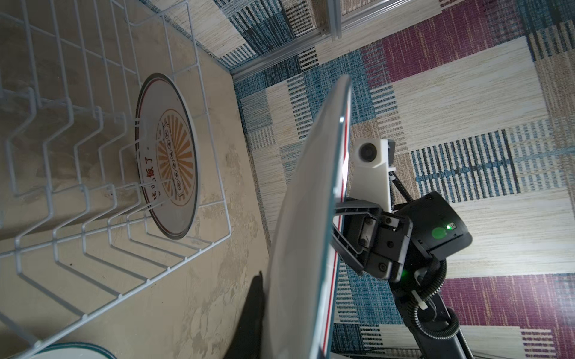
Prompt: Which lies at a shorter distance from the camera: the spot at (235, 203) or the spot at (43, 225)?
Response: That would be the spot at (43, 225).

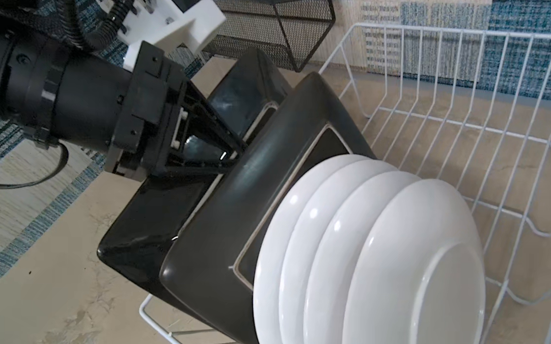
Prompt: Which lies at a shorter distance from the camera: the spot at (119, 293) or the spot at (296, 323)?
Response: That would be the spot at (296, 323).

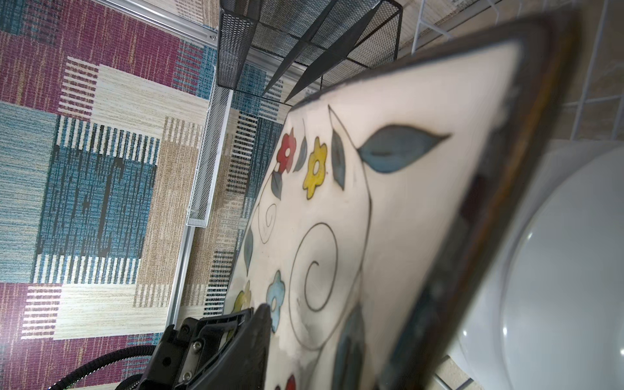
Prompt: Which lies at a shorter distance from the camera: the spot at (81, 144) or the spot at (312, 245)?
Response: That would be the spot at (312, 245).

